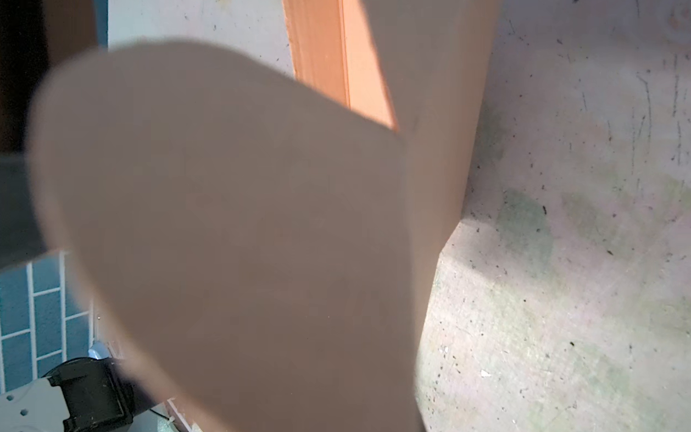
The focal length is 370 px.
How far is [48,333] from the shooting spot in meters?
0.78

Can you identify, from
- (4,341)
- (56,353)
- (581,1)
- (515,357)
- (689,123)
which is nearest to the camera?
(689,123)

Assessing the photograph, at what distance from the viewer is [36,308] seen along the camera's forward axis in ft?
2.44

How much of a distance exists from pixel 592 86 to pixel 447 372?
198mm

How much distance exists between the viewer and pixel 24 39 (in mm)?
99

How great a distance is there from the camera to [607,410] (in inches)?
7.77

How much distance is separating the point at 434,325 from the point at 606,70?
185mm

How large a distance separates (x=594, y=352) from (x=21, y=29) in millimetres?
266

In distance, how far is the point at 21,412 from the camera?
16.08 inches

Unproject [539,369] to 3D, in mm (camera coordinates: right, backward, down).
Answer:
(121, -221, 89)

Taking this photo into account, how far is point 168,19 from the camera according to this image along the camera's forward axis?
463mm

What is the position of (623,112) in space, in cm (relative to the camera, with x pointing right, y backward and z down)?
(14.3, -17.4, -5.0)

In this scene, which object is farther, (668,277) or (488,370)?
(488,370)

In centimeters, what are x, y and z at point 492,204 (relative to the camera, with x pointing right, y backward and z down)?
(9.4, -22.6, -0.7)

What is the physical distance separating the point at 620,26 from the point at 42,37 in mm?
229

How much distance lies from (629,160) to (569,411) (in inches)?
5.59

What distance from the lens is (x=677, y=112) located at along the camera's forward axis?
0.522 ft

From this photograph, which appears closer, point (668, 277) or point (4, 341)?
point (668, 277)

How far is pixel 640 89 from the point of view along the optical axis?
168 millimetres

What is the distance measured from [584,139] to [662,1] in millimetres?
68

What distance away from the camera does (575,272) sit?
0.653ft

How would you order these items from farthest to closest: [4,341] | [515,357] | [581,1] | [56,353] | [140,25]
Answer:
1. [56,353]
2. [4,341]
3. [140,25]
4. [515,357]
5. [581,1]
